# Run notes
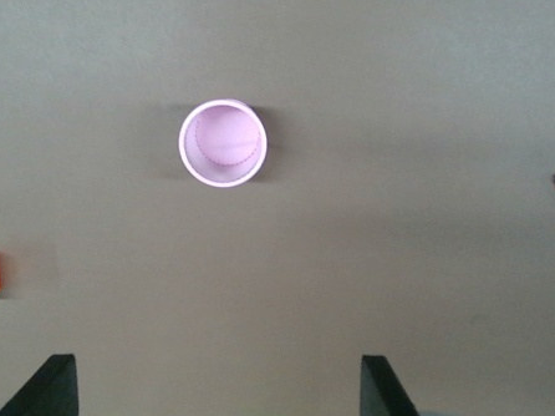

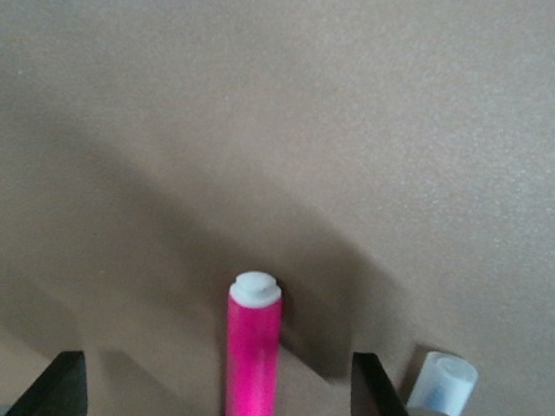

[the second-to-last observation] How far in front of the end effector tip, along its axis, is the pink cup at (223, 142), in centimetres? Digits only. 43.3
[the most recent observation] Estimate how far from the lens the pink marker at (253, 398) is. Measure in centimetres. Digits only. 14.8
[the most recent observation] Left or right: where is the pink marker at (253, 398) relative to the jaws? right
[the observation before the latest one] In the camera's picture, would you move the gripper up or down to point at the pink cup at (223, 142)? up
